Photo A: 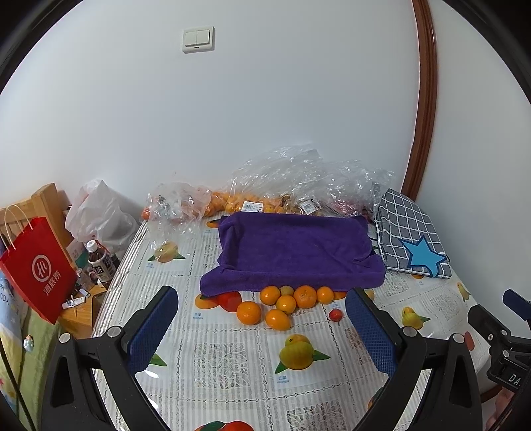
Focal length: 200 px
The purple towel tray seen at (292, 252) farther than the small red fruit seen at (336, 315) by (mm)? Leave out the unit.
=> 147
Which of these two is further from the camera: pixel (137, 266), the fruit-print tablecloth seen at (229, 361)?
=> pixel (137, 266)
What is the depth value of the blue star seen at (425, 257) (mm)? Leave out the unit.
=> 414
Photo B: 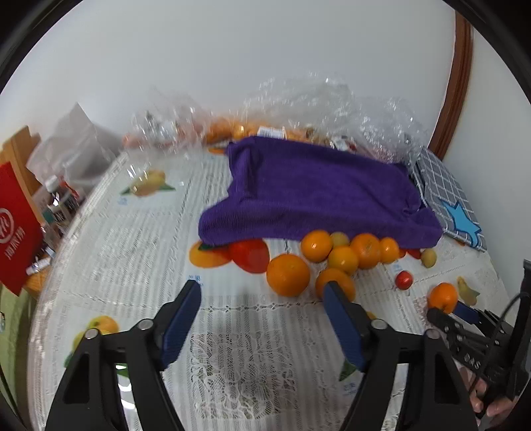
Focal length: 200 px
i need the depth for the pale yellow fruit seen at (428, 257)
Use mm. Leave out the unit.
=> 222
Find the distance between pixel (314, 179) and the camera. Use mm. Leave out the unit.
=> 330
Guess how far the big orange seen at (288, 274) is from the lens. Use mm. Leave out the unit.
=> 171
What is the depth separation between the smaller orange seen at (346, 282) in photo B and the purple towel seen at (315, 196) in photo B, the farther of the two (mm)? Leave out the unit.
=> 122
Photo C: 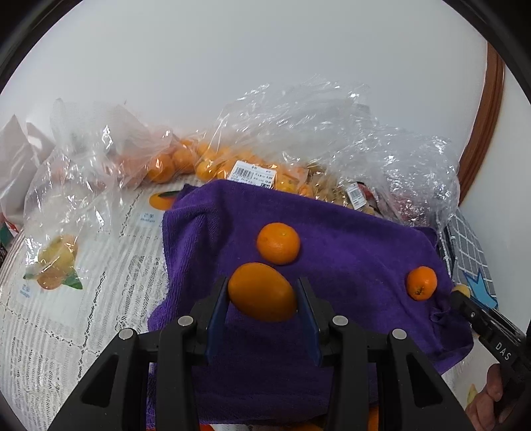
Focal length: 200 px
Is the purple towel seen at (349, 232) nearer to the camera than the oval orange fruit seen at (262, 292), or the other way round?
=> oval orange fruit
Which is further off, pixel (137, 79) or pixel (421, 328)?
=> pixel (137, 79)
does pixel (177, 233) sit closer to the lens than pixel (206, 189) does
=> yes
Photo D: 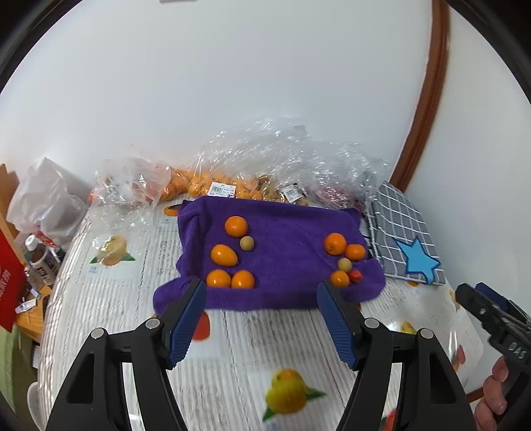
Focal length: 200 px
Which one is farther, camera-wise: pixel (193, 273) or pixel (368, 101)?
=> pixel (368, 101)
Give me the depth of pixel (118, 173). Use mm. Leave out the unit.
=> 323
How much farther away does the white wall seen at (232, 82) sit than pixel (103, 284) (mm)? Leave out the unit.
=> 143
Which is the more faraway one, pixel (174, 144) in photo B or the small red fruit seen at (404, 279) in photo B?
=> pixel (174, 144) in photo B
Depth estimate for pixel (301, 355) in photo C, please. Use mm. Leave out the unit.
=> 130
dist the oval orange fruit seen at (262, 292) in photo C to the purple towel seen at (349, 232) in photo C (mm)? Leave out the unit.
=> 184
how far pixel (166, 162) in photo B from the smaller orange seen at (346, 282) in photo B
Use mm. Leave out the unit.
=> 326
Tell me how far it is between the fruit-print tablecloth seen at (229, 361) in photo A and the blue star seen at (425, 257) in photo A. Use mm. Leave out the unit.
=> 526
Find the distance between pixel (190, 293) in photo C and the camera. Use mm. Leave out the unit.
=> 127
